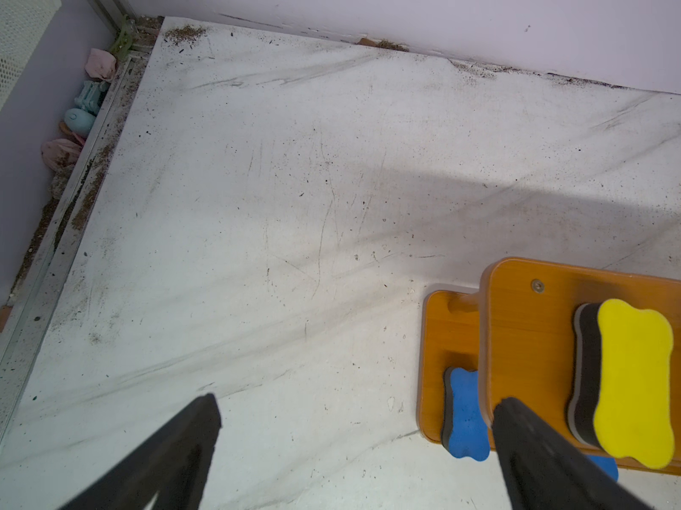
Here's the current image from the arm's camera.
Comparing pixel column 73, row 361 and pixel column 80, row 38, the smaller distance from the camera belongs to pixel column 73, row 361.
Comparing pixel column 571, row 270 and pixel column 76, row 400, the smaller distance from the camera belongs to pixel column 571, row 270.
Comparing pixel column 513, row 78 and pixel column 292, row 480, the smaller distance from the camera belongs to pixel column 292, row 480.
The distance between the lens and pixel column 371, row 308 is 0.304 metres.
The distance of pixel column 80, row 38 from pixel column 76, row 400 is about 0.418 metres.
